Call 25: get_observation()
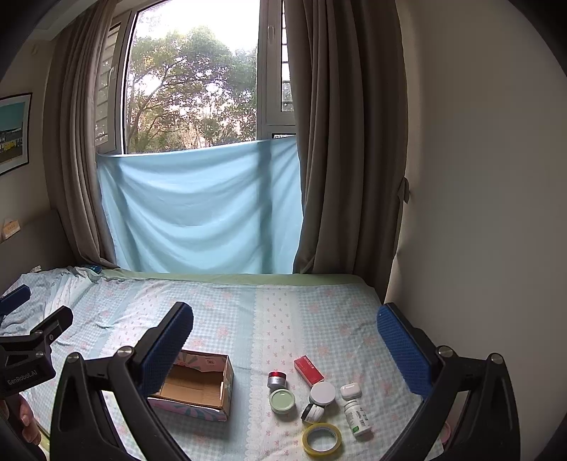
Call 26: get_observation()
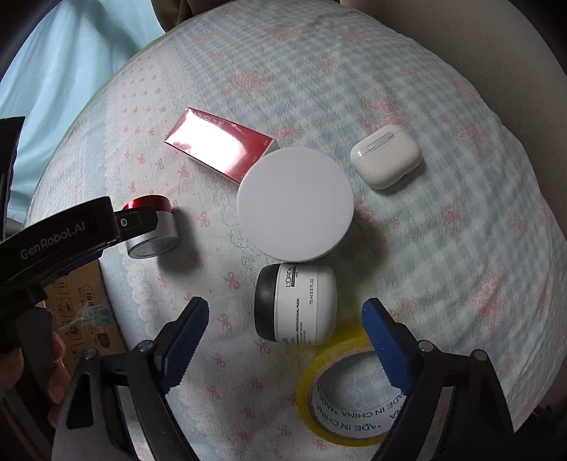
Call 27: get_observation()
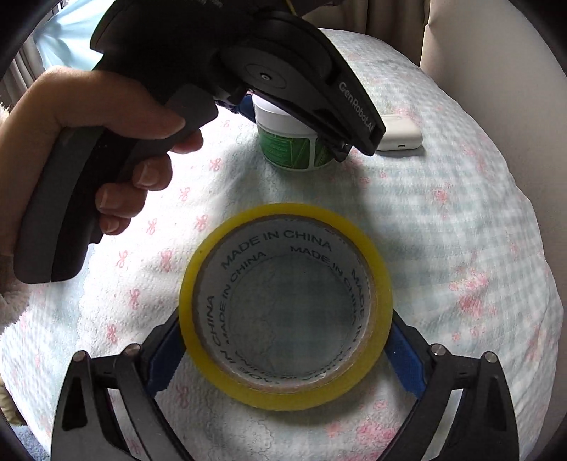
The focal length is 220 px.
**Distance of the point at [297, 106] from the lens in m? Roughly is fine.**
0.09 metres

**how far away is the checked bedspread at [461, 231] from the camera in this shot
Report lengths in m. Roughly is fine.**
0.13 metres

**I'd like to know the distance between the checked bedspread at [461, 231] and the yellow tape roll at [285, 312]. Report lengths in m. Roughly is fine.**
0.15 metres

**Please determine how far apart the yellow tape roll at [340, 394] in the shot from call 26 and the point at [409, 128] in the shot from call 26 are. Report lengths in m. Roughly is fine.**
0.24 metres

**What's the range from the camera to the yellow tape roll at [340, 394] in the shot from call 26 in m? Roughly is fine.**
0.14 metres

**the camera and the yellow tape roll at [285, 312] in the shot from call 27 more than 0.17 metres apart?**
no

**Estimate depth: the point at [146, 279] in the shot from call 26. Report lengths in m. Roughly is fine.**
0.20 metres

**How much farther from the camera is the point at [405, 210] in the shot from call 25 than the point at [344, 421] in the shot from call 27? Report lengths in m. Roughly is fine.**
0.79 metres

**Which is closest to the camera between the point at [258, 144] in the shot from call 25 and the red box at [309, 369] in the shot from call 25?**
the red box at [309, 369] in the shot from call 25

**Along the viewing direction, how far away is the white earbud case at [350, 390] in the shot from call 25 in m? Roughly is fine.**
0.49 metres

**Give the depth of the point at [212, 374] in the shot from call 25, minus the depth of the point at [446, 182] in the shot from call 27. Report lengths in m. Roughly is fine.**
0.41 metres

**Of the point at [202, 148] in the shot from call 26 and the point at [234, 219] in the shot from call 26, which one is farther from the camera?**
the point at [234, 219] in the shot from call 26

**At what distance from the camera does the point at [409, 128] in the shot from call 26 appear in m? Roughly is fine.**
0.15 metres

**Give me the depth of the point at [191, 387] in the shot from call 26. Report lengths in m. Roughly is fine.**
0.17 metres

